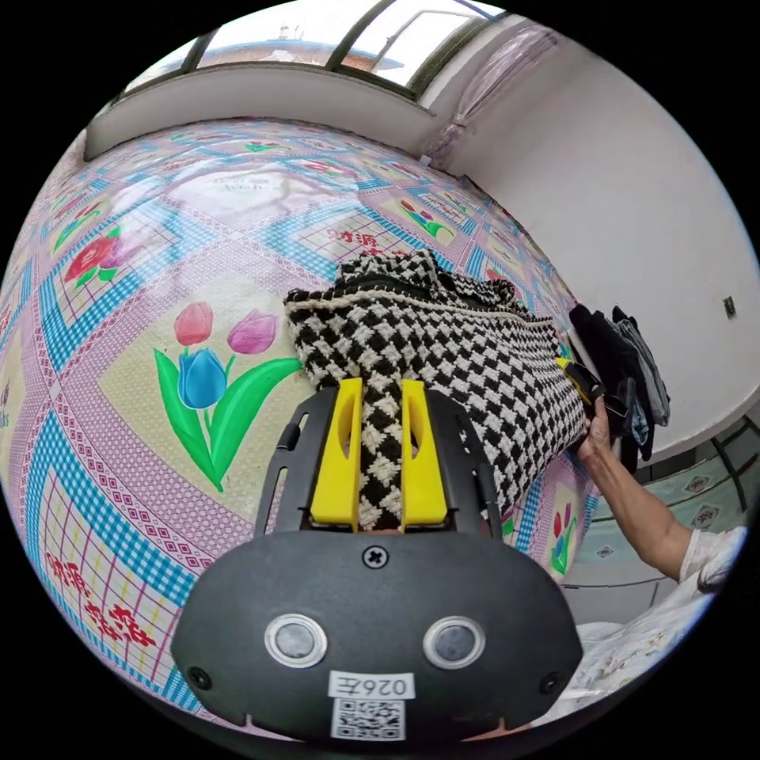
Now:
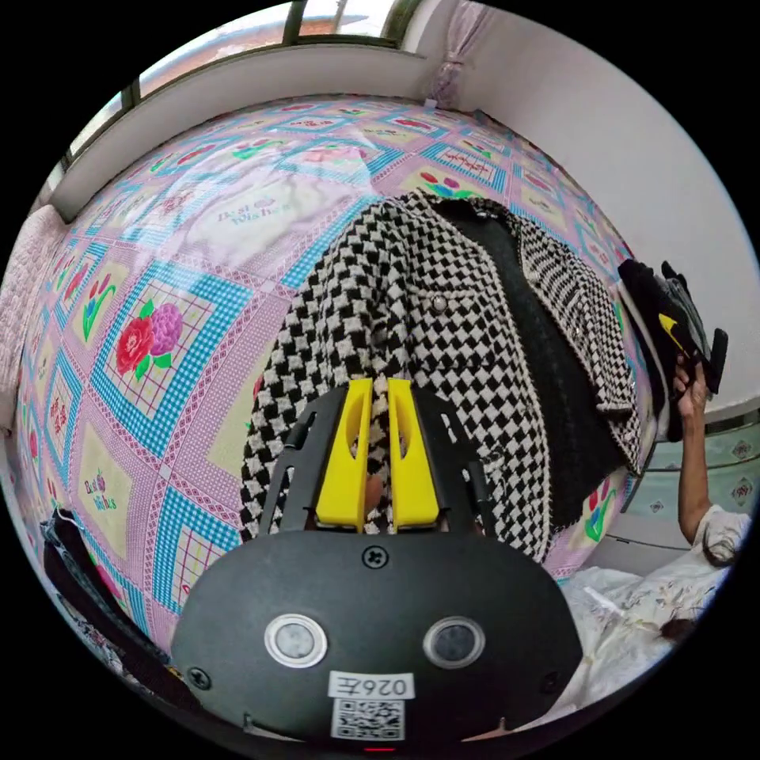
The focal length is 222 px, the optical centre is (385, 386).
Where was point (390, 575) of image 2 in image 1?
on the gripper
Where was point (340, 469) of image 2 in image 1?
moved
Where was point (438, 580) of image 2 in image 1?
on the gripper
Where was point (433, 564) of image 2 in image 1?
on the gripper
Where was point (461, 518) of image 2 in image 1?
on the gripper
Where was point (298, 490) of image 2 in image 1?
on the gripper
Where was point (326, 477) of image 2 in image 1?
moved
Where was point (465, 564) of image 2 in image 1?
on the gripper
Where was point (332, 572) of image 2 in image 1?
on the gripper
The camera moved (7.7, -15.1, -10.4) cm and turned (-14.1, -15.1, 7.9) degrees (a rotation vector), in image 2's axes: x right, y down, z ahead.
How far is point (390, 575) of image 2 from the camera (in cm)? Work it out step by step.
Same point in image 1: it moves with the camera, so can't triangulate
Depth ≈ 4.1 cm
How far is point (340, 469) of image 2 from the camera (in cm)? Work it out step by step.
Same point in image 1: it moved, so can't triangulate
Depth ≈ 7.6 cm
